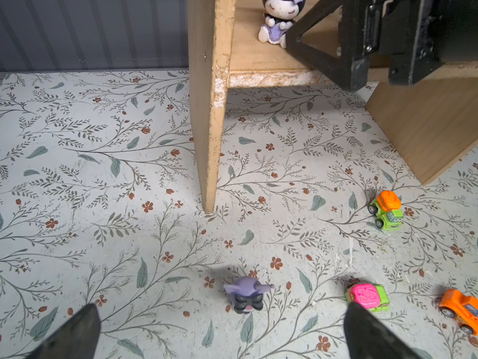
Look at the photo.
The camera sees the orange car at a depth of 0.298 metres.
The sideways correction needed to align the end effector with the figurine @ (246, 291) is 0.029 metres right.
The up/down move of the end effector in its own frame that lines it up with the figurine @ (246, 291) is 0.131 metres down.
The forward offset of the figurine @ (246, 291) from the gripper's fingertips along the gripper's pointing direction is 0.121 metres.
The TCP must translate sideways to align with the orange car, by 0.294 metres right.
